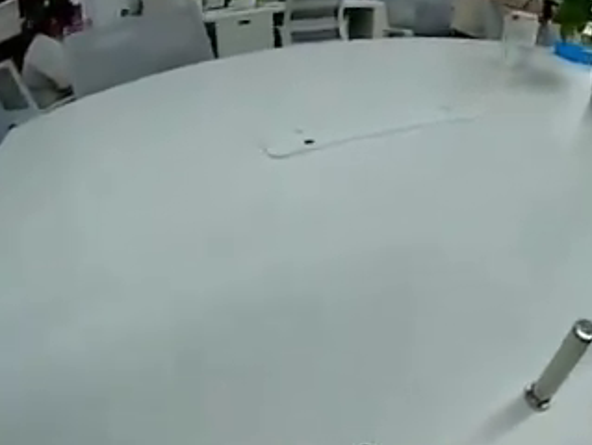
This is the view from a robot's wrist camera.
the surface at 424,26 to the surface at 509,39 dist: 169.3 cm
est. distance the surface at 114,132 to the surface at 234,356: 47.1 cm
3D distance between the surface at 537,234 and the surface at 420,199: 10.2 cm
camera range to the surface at 420,199: 31.7 cm
the surface at 509,39/the surface at 424,26 farther from lens: the surface at 424,26
